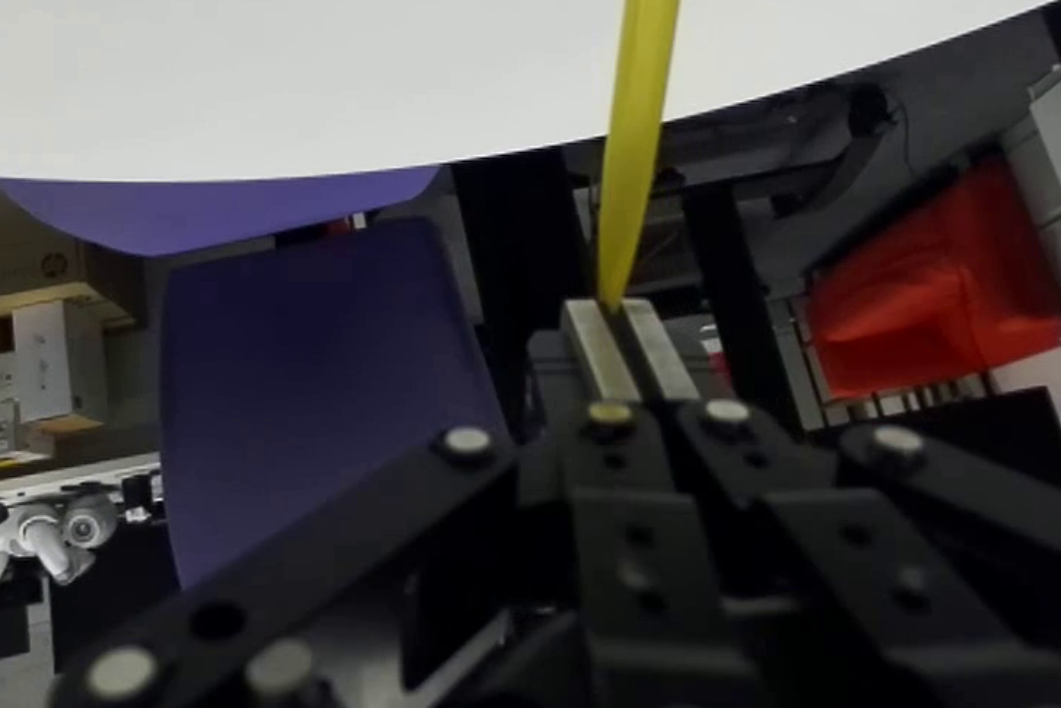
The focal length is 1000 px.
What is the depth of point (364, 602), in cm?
9.8
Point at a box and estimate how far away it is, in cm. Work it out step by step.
Pixel: (60, 383)
Opposite edges: (56, 302), (63, 430)
Apparent size = √((63 - 56)² + (430 - 302)²) = 128 px
Actual size ≈ 24.0 cm
Distance from the camera = focal length × actual size / apparent size = 1000 × 24.0 / 128 = 187.5 cm
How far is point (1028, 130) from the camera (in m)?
3.142
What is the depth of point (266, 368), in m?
1.303
